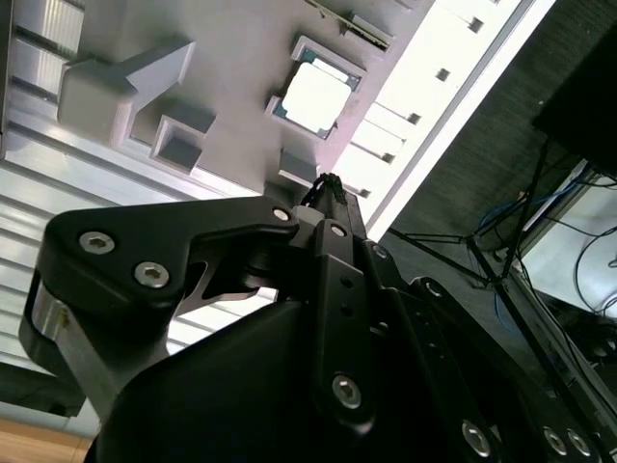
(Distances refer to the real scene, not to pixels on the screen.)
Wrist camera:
Q1. From the spot at (505, 127), how far is the spot at (129, 161)?
A1. roughly 117.9cm

Q2. Is distance camera to the spot at (603, 14) smaller than 200cm? (Y/N)
A2. Y

Q3. closer one? the spot at (80, 224) / the spot at (129, 161)
A3. the spot at (80, 224)

